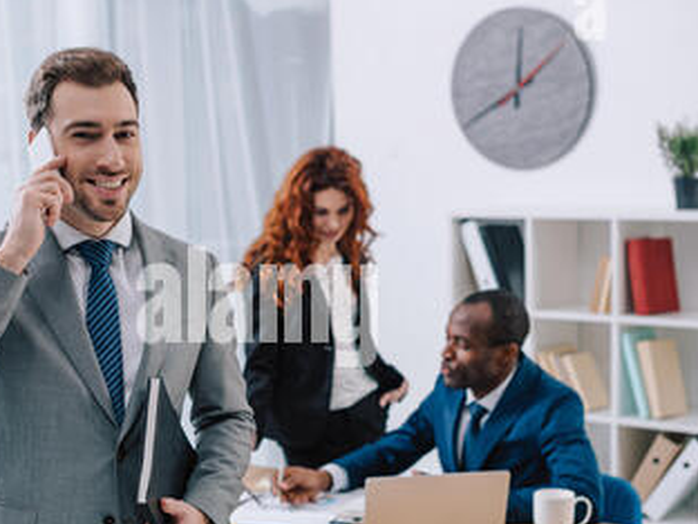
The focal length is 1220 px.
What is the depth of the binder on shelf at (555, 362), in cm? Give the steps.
Endpoints: (537, 350), (574, 350)
Actual size ≈ 13.1 cm
Apparent size = 574 - 537 = 37 px
Depth = focal length × actual size / apparent size = 1220 × 13.1 / 37 = 431.9 cm
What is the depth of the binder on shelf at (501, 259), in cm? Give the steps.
Endpoints: (518, 222), (522, 298)
Actual size ≈ 27.6 cm
Apparent size = √((522 - 518)² + (298 - 222)²) = 76 px
Depth = focal length × actual size / apparent size = 1220 × 27.6 / 76 = 443.1 cm
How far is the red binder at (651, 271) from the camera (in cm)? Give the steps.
Endpoints: (647, 236), (655, 315)
Actual size ≈ 26.6 cm
Apparent size = √((655 - 647)² + (315 - 236)²) = 79 px
Depth = focal length × actual size / apparent size = 1220 × 26.6 / 79 = 410.8 cm
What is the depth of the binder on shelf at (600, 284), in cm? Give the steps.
Endpoints: (605, 255), (598, 313)
Actual size ≈ 20.0 cm
Apparent size = √((605 - 598)² + (313 - 255)²) = 58 px
Depth = focal length × actual size / apparent size = 1220 × 20.0 / 58 = 420.7 cm
